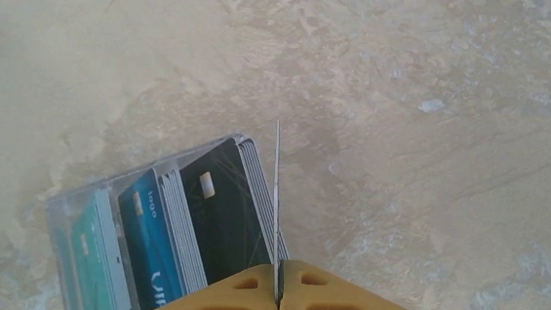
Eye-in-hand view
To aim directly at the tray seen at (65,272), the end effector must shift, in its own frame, down.
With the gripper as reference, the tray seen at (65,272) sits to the left.
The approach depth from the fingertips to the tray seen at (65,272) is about 8.1 centimetres.
